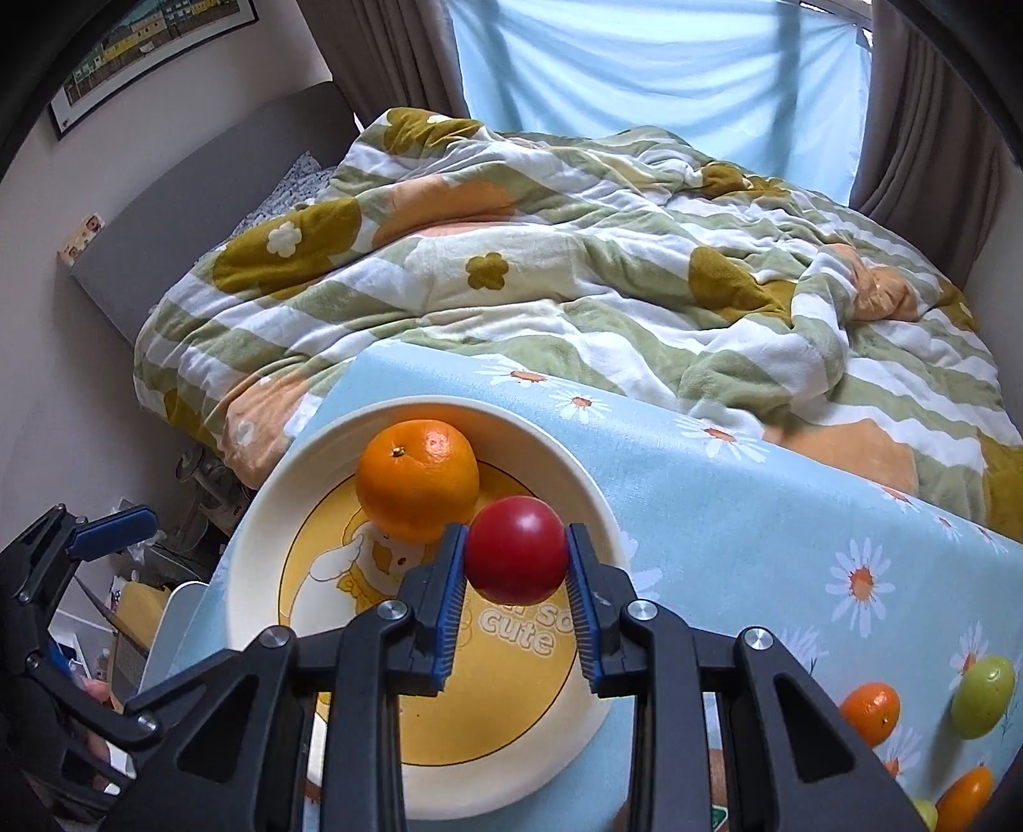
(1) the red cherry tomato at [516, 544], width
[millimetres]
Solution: 29 millimetres or so.
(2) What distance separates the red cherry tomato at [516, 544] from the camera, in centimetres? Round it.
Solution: It's 10 centimetres away.
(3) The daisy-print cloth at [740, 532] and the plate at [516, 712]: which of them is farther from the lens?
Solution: the daisy-print cloth
